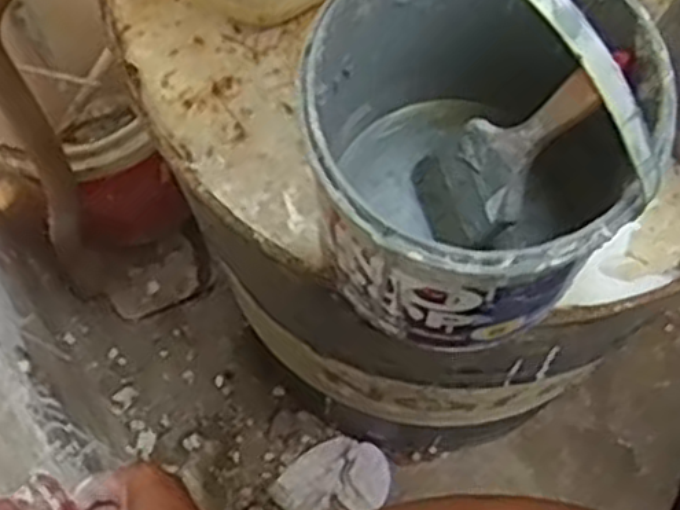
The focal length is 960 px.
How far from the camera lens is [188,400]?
153.7 cm

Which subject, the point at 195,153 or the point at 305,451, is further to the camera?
the point at 305,451

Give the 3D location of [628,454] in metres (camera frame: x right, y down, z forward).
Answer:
(0.465, 0.320, 1.500)

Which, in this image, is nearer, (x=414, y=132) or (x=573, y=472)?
(x=414, y=132)

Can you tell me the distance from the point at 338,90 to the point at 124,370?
1.08 meters

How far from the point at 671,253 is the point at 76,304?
1.14 meters

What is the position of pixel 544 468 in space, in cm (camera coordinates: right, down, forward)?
(33.1, 34.3, 151.1)

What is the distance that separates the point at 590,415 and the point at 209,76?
1032 mm

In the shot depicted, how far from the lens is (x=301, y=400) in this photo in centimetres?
154.2

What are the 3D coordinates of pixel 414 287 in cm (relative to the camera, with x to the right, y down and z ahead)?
(4.0, 1.8, 50.3)

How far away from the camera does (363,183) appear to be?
0.65 m

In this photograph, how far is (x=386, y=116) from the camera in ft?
2.14

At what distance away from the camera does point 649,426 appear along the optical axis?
4.965 feet

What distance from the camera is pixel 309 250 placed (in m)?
0.65

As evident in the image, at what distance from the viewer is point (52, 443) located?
3.649 ft

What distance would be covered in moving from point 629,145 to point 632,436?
121.1cm

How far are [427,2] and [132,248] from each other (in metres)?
1.13

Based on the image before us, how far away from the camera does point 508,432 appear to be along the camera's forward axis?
4.937ft

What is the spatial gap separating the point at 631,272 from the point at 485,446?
2.989 ft

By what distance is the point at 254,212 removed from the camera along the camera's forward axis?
0.66 metres
